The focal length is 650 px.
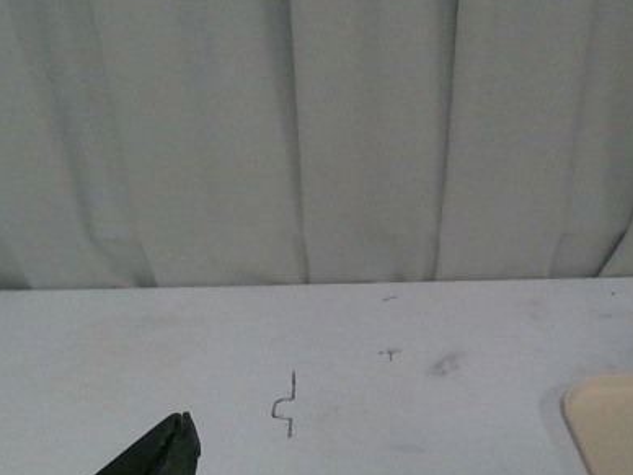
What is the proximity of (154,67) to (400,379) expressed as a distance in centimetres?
29.6

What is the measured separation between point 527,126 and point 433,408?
0.770ft

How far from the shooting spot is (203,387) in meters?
0.503

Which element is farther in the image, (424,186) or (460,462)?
(424,186)

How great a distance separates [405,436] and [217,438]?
13.0 cm

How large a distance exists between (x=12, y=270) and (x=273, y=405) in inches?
12.18

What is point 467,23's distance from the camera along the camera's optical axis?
46.9cm

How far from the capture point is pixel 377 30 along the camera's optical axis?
477 millimetres

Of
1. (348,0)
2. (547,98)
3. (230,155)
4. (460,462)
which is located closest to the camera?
(460,462)

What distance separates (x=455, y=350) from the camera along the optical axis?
0.523m

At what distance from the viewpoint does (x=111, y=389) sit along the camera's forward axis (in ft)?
1.670

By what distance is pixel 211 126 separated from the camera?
1.729 feet

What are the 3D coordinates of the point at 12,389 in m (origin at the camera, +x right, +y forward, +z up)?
(-0.231, 0.516, -0.117)

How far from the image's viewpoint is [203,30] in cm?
48.8

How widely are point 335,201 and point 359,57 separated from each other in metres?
0.127

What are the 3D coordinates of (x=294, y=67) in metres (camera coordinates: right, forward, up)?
(-0.015, 0.496, 0.125)

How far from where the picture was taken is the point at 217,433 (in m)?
0.457

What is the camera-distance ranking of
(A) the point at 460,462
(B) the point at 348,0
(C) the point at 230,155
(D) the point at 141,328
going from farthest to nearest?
(D) the point at 141,328 → (C) the point at 230,155 → (B) the point at 348,0 → (A) the point at 460,462

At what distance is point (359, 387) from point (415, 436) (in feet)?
0.216

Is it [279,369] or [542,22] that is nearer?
[542,22]

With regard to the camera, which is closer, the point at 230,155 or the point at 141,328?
the point at 230,155

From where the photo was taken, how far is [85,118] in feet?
1.769

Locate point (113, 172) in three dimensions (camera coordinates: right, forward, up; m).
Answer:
(-0.166, 0.563, 0.053)
